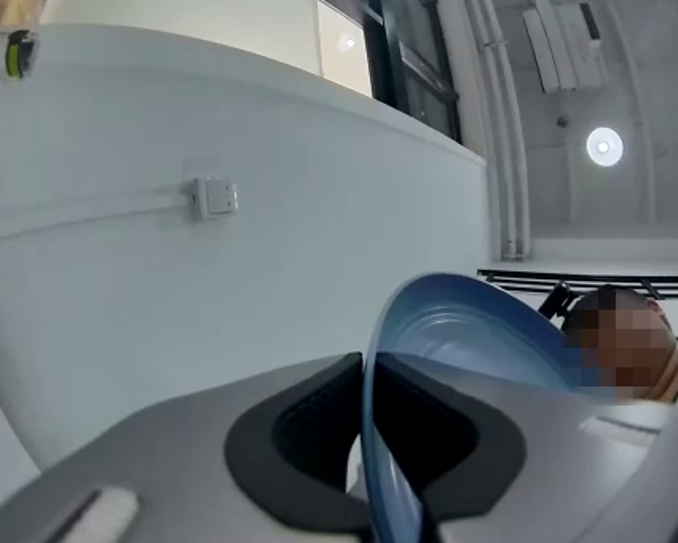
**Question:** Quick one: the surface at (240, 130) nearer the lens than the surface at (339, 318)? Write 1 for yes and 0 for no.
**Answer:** 1

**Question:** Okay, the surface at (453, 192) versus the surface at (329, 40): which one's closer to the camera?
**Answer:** The surface at (329, 40), by the look of it.

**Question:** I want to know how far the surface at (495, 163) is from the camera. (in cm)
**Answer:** Maybe 266.7 centimetres.

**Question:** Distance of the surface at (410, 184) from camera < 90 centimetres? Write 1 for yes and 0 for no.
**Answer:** 0

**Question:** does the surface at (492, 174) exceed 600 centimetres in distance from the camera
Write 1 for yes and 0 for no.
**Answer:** 0

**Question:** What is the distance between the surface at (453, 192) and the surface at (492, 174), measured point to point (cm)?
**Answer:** Just about 174.3 centimetres.

